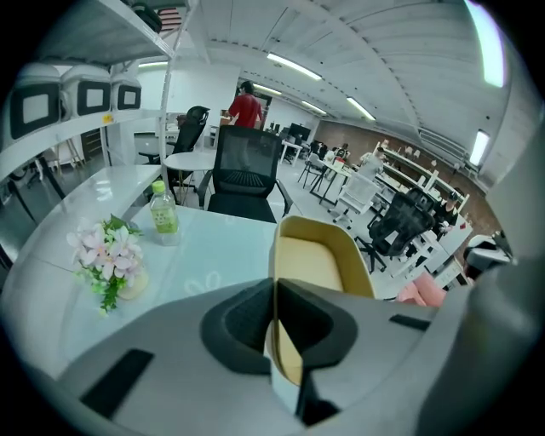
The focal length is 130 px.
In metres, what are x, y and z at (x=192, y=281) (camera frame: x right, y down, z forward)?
(-0.210, 0.171, 0.282)

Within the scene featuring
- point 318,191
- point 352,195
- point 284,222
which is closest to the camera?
point 284,222

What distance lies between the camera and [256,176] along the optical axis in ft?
3.186

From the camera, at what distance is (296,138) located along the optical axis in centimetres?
389.7

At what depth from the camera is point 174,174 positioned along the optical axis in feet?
3.885

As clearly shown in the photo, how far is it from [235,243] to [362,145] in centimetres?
569.1

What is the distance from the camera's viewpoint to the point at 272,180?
1000 mm

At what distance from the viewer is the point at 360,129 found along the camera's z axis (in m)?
3.837

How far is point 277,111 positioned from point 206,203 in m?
5.179

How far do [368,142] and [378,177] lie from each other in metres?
1.666

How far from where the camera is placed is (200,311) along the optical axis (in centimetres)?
6.2

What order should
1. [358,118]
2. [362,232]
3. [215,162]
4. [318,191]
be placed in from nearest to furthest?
1. [215,162]
2. [362,232]
3. [318,191]
4. [358,118]

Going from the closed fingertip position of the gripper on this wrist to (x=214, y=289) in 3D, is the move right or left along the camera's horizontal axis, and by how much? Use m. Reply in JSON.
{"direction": "left", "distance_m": 0.158}

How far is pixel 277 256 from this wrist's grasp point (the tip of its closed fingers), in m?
0.017

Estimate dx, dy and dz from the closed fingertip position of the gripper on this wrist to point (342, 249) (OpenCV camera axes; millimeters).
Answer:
(87, -9, 47)

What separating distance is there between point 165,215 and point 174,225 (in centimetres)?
4.4

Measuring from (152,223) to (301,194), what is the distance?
248.2 cm

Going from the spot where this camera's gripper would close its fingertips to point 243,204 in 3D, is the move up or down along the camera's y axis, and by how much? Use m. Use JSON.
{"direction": "up", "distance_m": 0.143}

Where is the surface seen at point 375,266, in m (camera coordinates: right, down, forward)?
(1.456, 0.707, 1.465)

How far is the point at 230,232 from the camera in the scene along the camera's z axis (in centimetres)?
45.4

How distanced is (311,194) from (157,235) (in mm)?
2750

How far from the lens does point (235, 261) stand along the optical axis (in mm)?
372

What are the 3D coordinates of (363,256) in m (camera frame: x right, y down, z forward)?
(1.269, 0.565, 1.531)

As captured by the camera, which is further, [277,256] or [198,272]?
[198,272]

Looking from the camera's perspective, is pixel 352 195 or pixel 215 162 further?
pixel 352 195

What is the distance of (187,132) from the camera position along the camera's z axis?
979 millimetres

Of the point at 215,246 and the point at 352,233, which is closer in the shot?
the point at 215,246
